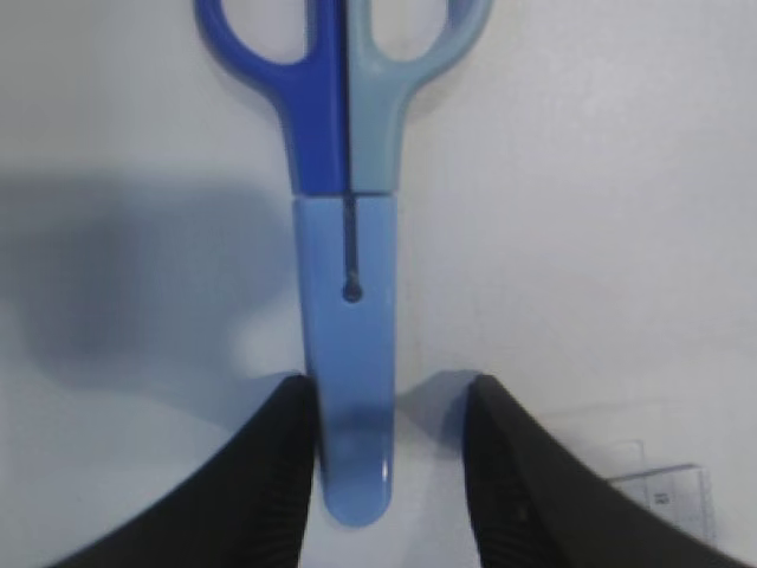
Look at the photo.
how do i move the hand so it points straight at the blue scissors at <340, 99>, left/right and up/down
=> Left: 9 millimeters / up: 63 millimeters.
If we only count the gripper's forward direction, how far is the blue scissors at <340, 99> from the fingertips?
=> 9 millimeters.
